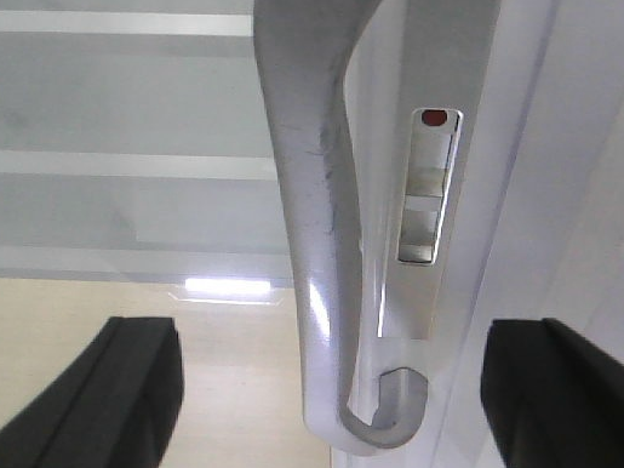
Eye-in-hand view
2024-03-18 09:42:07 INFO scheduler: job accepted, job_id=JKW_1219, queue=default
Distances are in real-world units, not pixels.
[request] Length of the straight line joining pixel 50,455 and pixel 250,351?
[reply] Measured point to point, pixel 50,455 and pixel 250,351 are 1146 mm apart.
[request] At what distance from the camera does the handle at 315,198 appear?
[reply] From where the picture was taken, the handle at 315,198 is about 177 mm away.
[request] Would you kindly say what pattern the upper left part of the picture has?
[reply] Horizontal bands
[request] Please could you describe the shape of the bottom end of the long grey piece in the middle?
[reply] Curved, like a hook
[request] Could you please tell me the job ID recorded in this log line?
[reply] JKW_1219
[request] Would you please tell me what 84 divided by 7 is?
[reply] 12
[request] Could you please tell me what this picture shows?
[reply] It shows a close view of a long grey handle beside a pale upright panel with a metal fitting, with grey and beige surfaces on the left and dark gripper fingers at the bottom.
